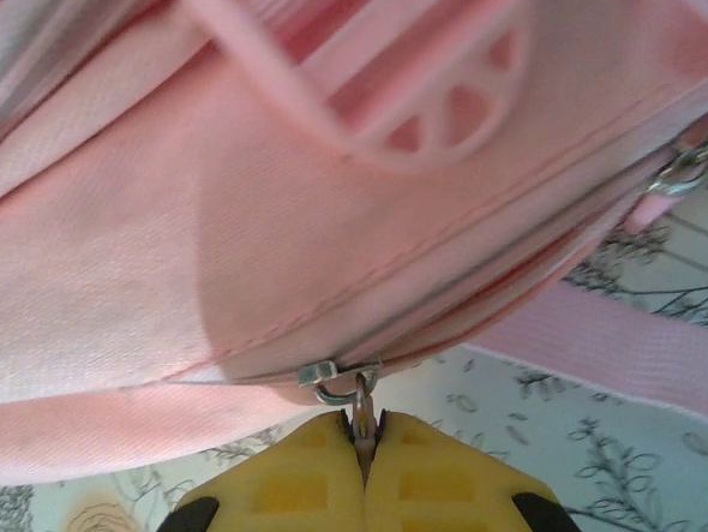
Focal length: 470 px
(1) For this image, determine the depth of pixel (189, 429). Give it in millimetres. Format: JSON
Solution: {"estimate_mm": 99}
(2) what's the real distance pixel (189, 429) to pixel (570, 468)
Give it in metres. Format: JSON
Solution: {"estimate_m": 0.088}
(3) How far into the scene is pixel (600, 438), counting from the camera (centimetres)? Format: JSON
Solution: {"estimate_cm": 10.8}
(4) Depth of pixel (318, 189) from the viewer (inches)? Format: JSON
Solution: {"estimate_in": 2.5}
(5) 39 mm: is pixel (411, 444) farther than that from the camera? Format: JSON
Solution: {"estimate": true}
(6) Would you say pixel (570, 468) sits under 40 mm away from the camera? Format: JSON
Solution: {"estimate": false}
